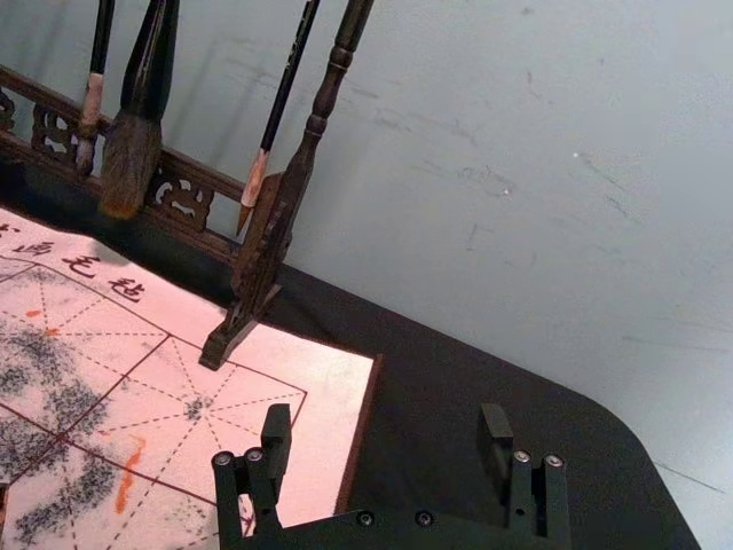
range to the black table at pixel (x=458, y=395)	37.5 cm
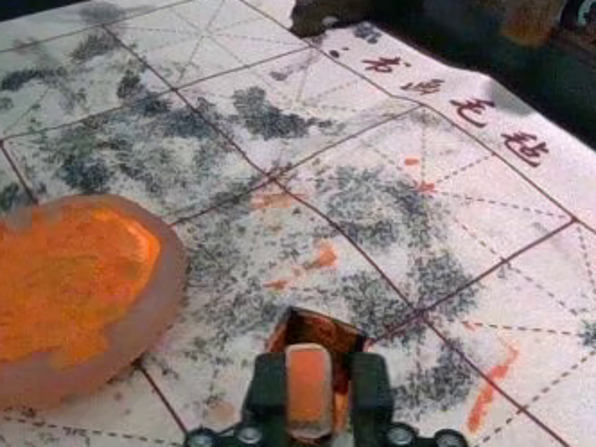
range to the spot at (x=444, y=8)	48.3 cm
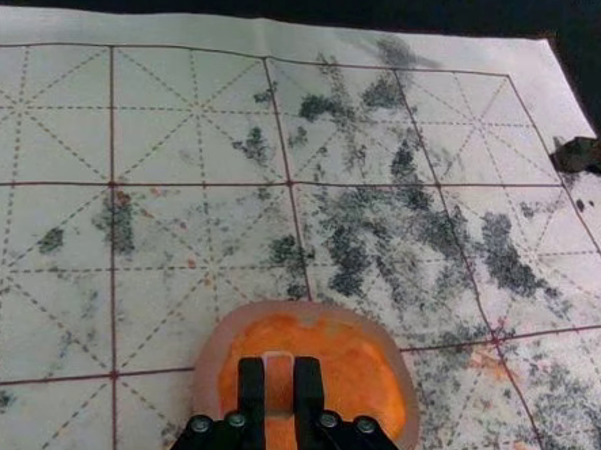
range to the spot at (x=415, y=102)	37.6 cm
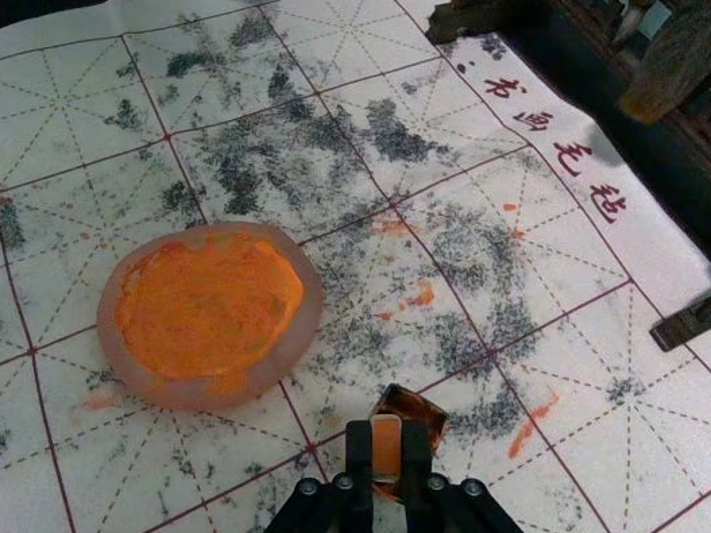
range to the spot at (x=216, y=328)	23.9 cm
